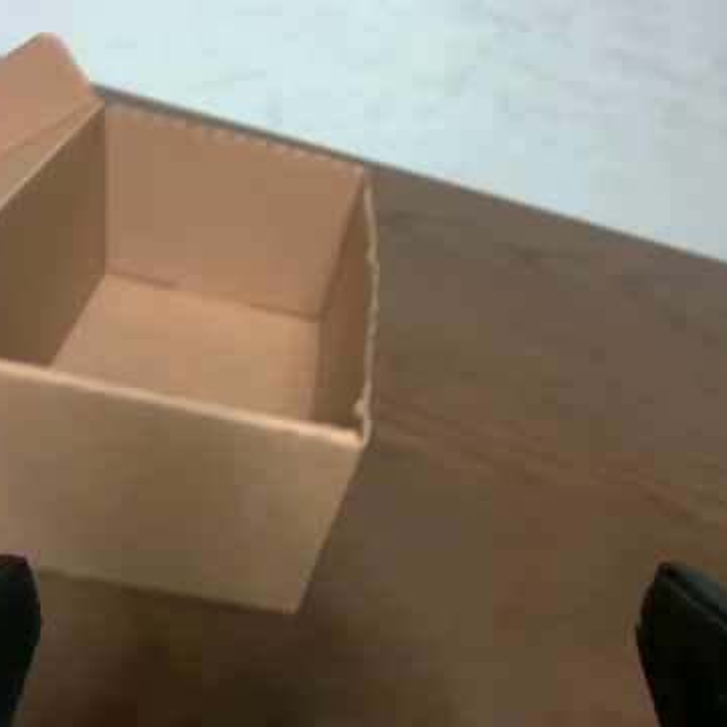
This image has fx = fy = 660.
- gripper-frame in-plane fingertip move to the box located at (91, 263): left 130 millimeters, down 33 millimeters
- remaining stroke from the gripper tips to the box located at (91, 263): 266 millimeters
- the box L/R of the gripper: left
